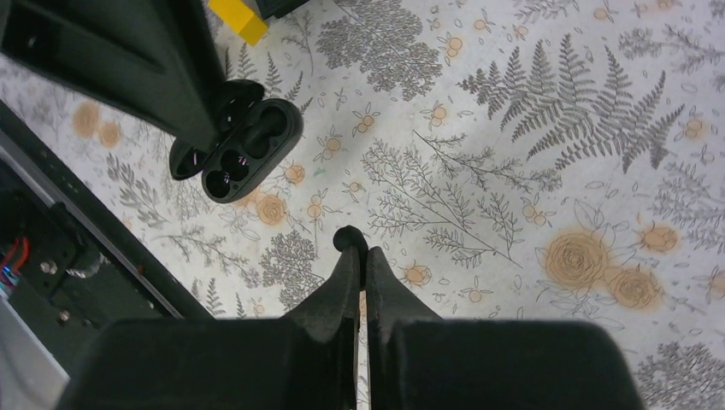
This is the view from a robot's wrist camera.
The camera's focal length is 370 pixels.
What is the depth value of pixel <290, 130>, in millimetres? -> It's about 179 millimetres away.
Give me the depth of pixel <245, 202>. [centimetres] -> Maybe 34.6 centimetres.
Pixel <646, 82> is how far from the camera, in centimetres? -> 26.7 centimetres, roughly.
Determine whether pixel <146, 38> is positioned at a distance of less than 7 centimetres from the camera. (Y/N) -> N
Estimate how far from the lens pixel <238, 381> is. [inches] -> Estimated at 1.2 inches.
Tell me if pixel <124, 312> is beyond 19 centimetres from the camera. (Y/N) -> Y
